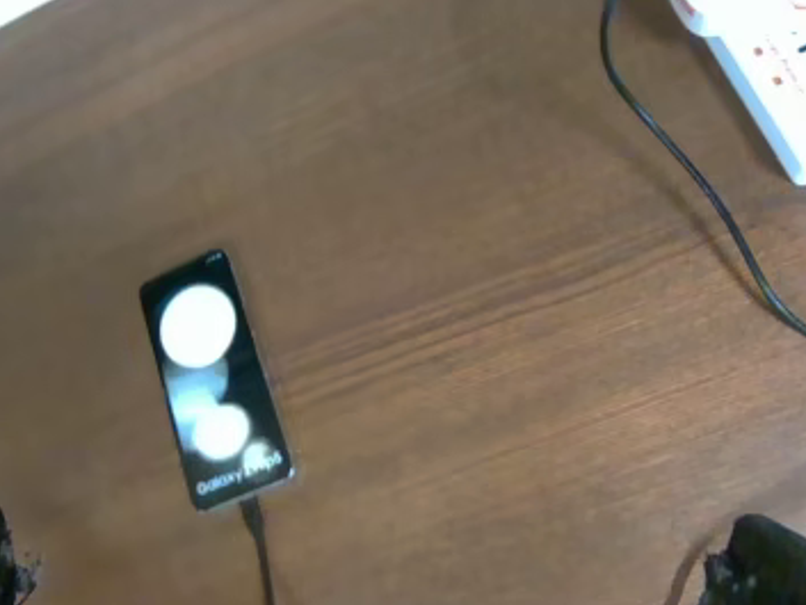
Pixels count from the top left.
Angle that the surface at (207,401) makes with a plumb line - 89 degrees
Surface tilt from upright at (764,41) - 87 degrees
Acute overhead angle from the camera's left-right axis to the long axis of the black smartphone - 69 degrees
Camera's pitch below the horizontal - 70 degrees
